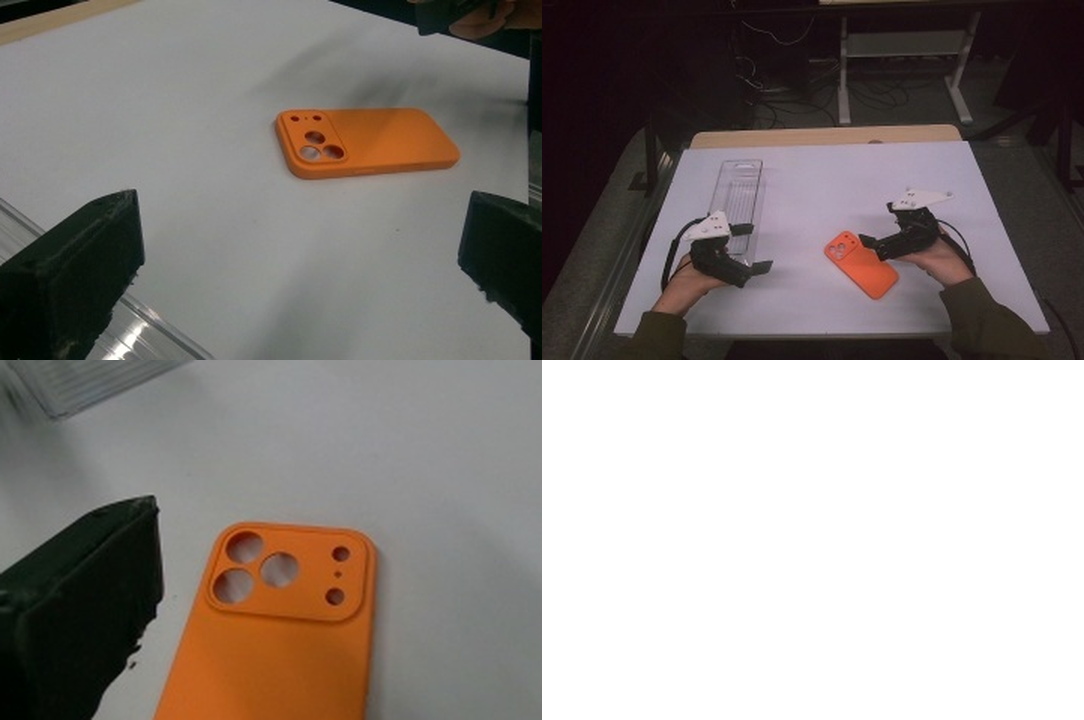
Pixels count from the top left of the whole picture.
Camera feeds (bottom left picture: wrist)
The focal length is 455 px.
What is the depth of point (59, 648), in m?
0.05
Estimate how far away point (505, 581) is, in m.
0.20
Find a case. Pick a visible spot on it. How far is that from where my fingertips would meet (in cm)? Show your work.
Where the fingertips would meet: at (371, 502), depth ≈ 11.2 cm
Case: at (270, 642), depth ≈ 17.5 cm
Ahead = object depth − fingertip depth = 17.5 − 11.2 = 6.3 cm
Right of the fingertips ≈ -3.4 cm
Down from the fingertips ≈ 5.8 cm
Total distance = √(ahead² + right² + down²) = √(6.3² + (-3.4)² + 5.8²) = 9.2 cm
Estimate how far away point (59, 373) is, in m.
0.28
